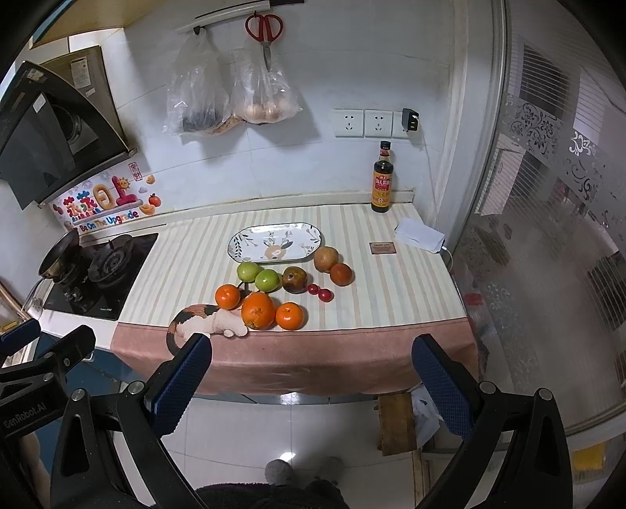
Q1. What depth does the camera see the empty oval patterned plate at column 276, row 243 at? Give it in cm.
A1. 71.9 centimeters

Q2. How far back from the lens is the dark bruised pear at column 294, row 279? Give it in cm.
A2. 56.8 centimeters

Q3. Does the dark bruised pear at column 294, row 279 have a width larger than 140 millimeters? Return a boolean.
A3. False

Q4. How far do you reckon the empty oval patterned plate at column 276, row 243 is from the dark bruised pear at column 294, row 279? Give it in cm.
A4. 19.3 centimeters

